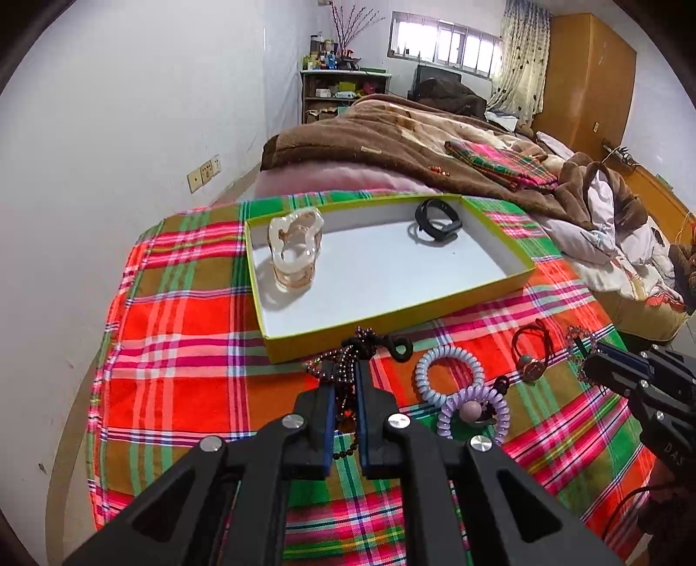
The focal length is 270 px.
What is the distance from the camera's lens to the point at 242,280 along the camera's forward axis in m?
0.243

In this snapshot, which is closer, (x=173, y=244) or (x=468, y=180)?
(x=173, y=244)

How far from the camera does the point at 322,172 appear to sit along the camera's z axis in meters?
0.461

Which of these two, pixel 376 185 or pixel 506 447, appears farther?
pixel 376 185

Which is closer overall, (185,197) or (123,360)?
(123,360)

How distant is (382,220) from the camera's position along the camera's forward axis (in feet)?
1.022

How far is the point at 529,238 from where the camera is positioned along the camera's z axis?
33.3 cm

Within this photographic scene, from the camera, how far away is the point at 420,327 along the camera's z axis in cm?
21.7

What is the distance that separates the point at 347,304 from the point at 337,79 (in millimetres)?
2455

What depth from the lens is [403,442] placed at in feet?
0.234

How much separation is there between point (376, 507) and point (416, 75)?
2.821m

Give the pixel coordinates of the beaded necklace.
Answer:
(348,352)

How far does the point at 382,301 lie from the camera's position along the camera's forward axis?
23.2cm

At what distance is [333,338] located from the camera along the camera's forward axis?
0.603 ft

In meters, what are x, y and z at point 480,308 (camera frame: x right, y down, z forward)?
(0.132, 0.009, 0.235)

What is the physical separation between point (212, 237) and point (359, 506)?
0.297m

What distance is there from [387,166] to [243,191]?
121.0 cm

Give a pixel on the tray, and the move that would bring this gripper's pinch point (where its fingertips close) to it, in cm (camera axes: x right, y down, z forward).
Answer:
(391, 321), offset (3.5, -1.8, 6.5)

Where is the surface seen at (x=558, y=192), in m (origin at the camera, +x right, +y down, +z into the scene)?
(0.729, -0.363, 0.636)
